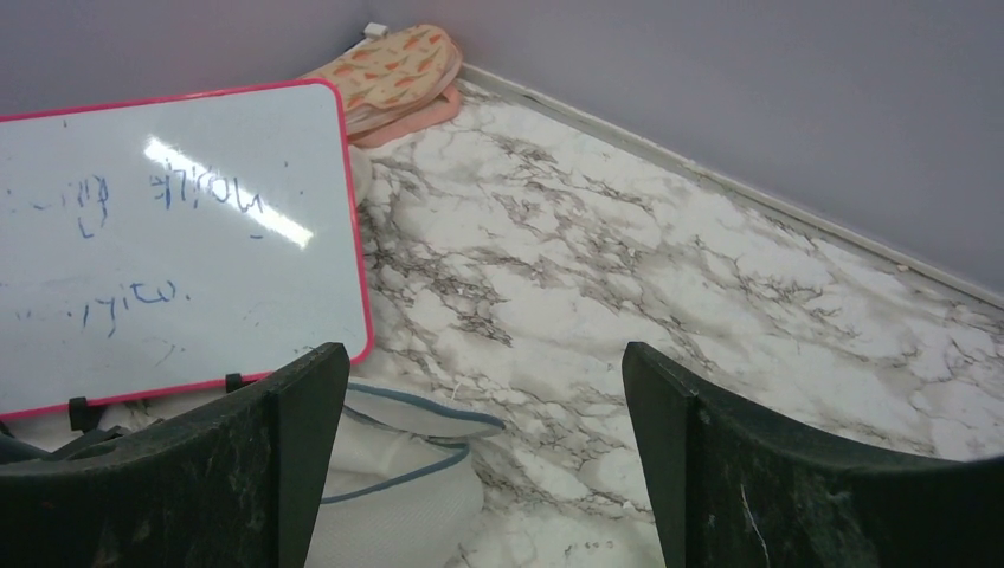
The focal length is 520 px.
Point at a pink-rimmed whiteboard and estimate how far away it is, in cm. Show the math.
Position in the image: (182, 275)
Opposite edges: (152, 101), (188, 390)
Size in the image = √((188 − 152)² + (390 − 101)²) = 291 px
Physical size ≈ 29.5 cm
Distance = focal length × physical size ÷ size in the image = 520 × 29.5 ÷ 291 = 52.7 cm
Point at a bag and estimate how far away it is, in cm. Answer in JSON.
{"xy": [403, 499], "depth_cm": 44.2}
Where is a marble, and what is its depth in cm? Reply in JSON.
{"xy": [555, 251], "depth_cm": 60.7}
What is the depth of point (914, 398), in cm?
49.4
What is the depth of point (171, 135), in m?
0.515
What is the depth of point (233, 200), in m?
0.514
